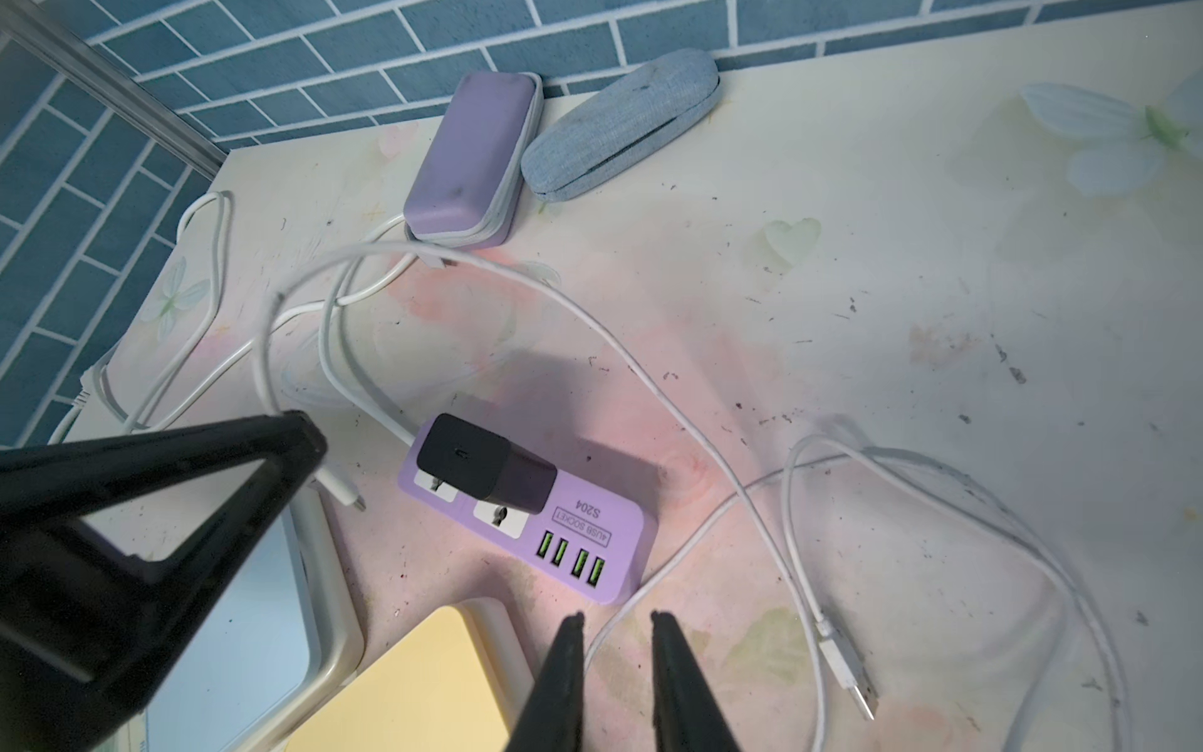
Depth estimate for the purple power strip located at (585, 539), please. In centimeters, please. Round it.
22 centimeters
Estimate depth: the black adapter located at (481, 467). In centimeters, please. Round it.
19 centimeters
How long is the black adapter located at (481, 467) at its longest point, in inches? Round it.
3 inches
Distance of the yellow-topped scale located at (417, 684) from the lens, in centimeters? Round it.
22 centimeters
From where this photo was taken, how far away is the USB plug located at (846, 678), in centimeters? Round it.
19 centimeters
